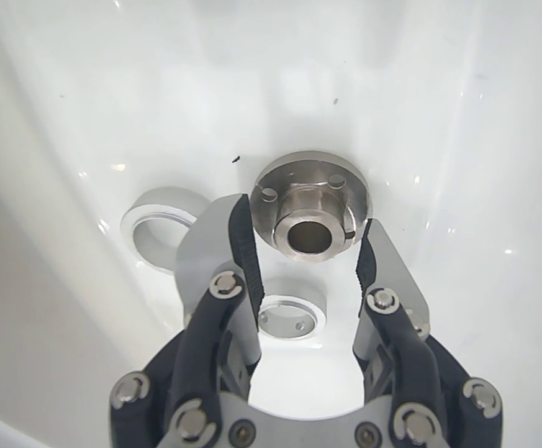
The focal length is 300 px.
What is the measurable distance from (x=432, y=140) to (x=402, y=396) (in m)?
0.097

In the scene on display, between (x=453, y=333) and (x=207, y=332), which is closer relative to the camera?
(x=207, y=332)

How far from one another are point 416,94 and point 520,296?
149 millimetres

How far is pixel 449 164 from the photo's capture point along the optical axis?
0.119 meters

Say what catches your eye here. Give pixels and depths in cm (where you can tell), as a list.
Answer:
- glossy white plastic tray (351, 18): 9.4 cm
- low drilled collar (289, 314): 18.7 cm
- flanged steel hub (315, 199): 11.7 cm
- smooth ring (161, 228)

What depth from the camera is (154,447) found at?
6.4 centimetres

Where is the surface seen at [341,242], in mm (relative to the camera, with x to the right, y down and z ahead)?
(29, 7, 121)

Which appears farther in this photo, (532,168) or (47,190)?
(47,190)

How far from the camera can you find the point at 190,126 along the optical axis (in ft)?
0.413

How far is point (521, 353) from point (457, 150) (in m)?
0.201

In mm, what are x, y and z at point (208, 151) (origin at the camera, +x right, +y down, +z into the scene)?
(-27, -31, 132)

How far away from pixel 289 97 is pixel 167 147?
0.058 meters

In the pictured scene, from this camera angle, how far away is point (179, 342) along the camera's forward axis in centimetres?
8.5

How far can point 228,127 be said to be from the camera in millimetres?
123

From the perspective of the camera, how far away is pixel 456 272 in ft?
0.515

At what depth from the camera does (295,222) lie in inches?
4.64

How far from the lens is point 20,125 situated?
139 mm

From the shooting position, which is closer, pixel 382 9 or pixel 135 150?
pixel 382 9
